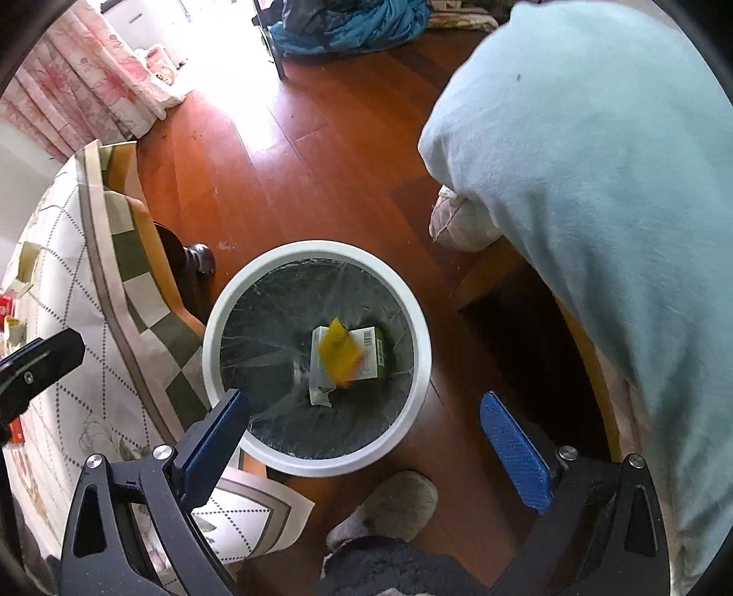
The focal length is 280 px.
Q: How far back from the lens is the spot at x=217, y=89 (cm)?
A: 77.5 cm
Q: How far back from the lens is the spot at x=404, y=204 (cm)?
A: 59.4 cm
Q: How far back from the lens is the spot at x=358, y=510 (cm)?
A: 43.5 cm
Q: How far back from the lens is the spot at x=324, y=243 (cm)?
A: 29.6 cm
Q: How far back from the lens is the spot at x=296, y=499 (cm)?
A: 28.7 cm
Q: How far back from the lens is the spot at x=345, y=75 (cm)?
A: 70.0 cm
